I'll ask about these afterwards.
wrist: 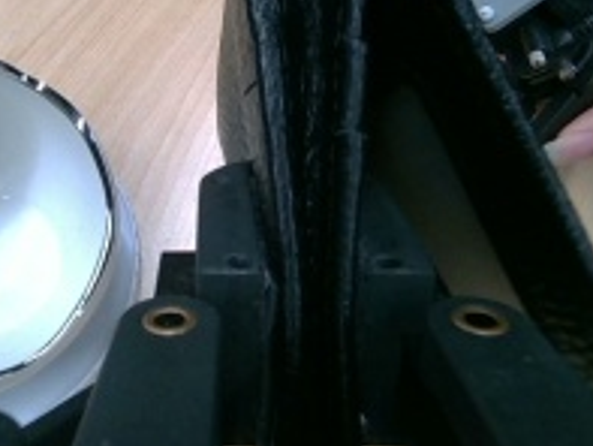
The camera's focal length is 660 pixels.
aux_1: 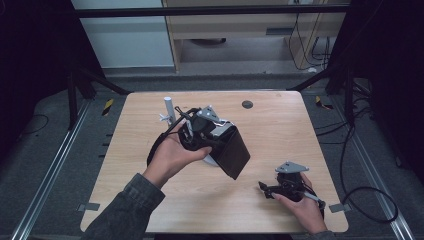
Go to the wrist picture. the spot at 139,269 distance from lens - 318 mm
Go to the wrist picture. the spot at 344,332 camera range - 83 mm
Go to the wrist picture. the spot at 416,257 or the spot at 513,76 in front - The spot at 416,257
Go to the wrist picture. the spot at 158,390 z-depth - 64 mm
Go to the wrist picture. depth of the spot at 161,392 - 64 mm
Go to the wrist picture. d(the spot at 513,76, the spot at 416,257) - 230 mm
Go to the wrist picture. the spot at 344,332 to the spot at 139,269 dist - 249 mm
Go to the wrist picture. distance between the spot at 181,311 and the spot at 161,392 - 14 mm
